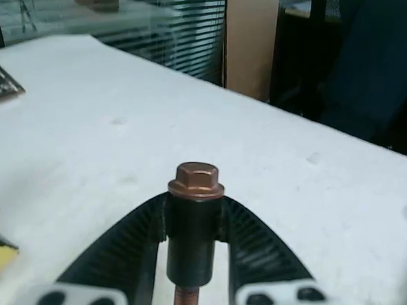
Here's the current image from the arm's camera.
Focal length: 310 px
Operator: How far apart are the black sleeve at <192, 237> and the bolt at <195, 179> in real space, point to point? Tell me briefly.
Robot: Somewhere around 23 mm.
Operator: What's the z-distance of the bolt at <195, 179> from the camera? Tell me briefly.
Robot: 117 mm.
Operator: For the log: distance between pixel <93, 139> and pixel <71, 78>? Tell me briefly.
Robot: It comes to 204 mm.
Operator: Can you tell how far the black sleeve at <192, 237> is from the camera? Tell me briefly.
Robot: 120 mm or so.
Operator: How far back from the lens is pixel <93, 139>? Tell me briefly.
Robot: Looks like 366 mm.
